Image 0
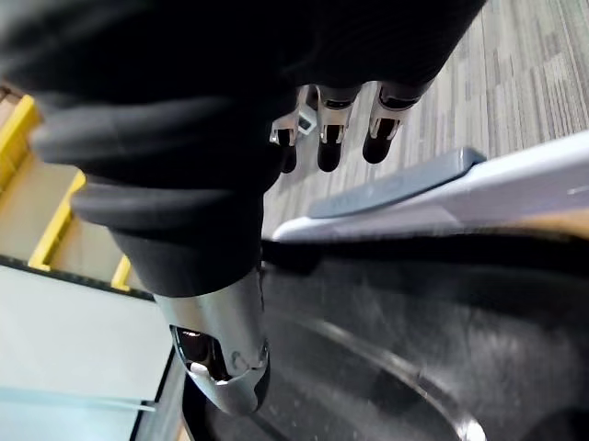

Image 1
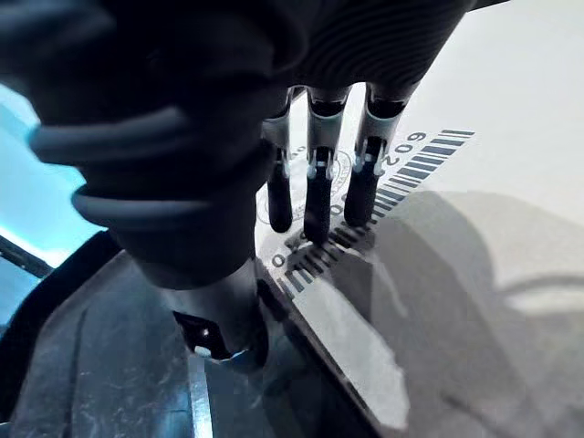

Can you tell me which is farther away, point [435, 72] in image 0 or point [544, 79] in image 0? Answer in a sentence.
Between point [435, 72] in image 0 and point [544, 79] in image 0, the object deeper in the scene is point [544, 79] in image 0.
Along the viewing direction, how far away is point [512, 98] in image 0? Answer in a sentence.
The camera is separated from point [512, 98] in image 0 by 66.9 centimetres.
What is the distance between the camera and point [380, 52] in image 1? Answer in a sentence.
By my estimate, point [380, 52] in image 1 is 6.5 centimetres from the camera.
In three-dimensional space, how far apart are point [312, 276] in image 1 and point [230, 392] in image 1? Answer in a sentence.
The real-world distance between point [312, 276] in image 1 and point [230, 392] in image 1 is approximately 5.7 centimetres.
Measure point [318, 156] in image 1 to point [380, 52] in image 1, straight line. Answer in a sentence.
The distance of point [318, 156] in image 1 from point [380, 52] in image 1 is about 5.6 centimetres.
